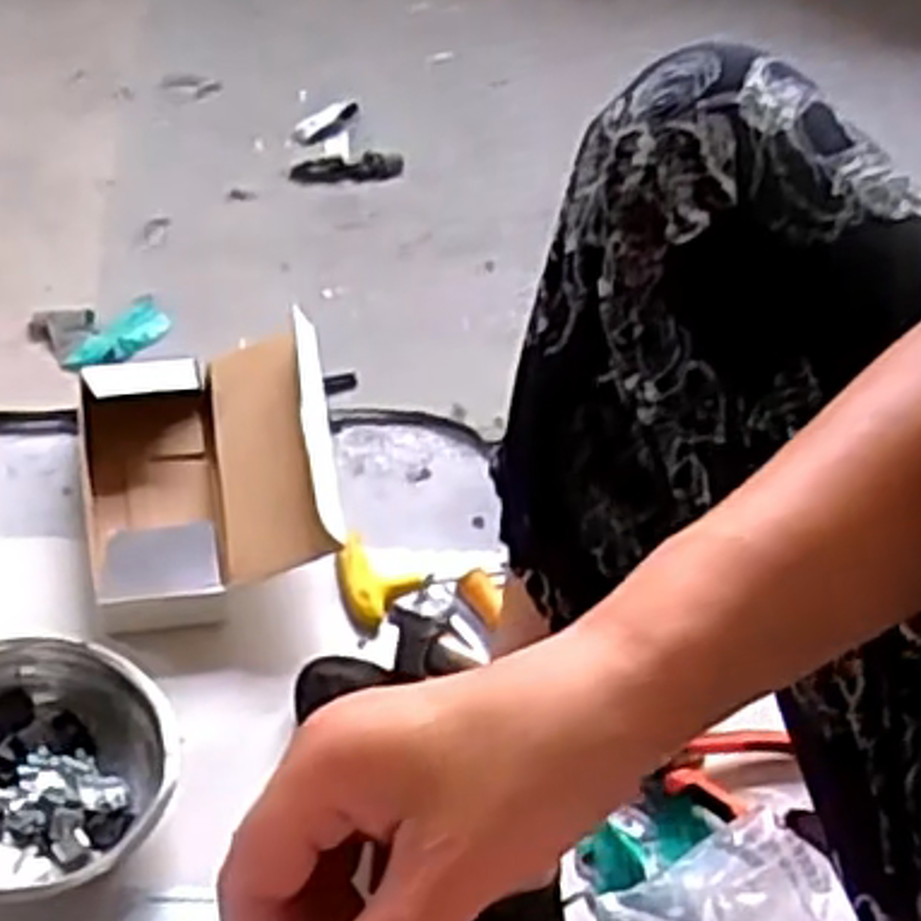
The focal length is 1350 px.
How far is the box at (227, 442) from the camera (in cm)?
101.5
